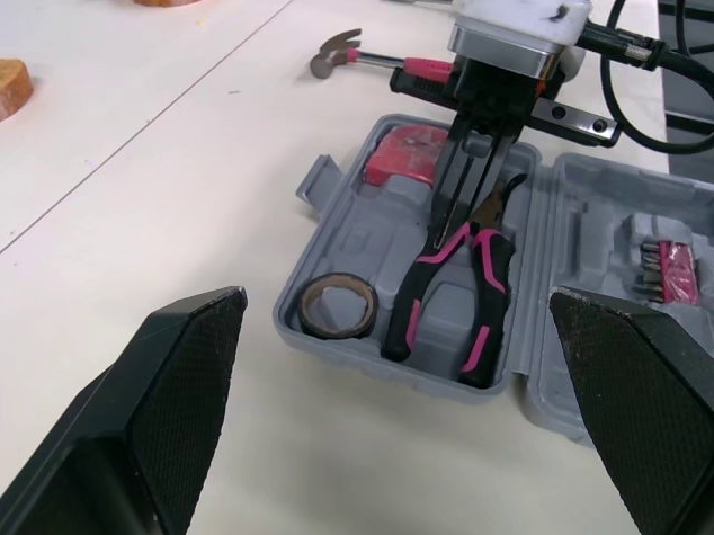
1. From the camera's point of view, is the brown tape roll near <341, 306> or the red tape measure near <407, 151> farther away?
red tape measure
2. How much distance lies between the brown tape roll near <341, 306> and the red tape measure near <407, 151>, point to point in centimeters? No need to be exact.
13
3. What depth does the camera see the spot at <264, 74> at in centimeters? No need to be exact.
39
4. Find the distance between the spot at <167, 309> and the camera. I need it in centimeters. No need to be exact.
8
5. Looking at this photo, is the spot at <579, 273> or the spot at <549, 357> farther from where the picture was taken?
spot at <579, 273>
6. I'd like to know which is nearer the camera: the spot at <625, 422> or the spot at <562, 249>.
spot at <625, 422>
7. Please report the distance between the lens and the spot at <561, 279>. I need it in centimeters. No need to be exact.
25
